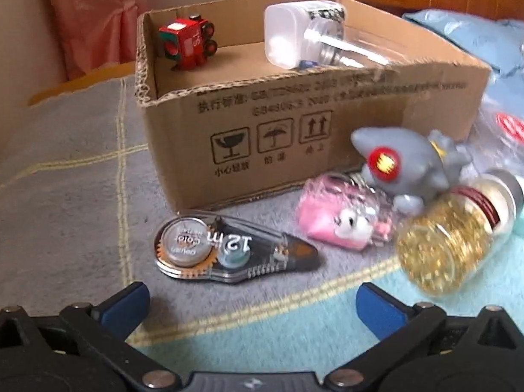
1. After turning the image 90 degrees clockwise, is the red toy car below or above the correction tape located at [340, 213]?
above
2. If things can only be pushed leftward in the camera's view, which of the correction tape or the red toy car should be pushed to widen the gap between them?
the red toy car
3. For an observer way out past the red toy car and the correction tape, facing the camera, which would be the foreground object, the correction tape or the red toy car?
the red toy car
4. Suppose the red toy car were placed in the correction tape's spot. Would it appear larger in the camera image than it does now?
yes
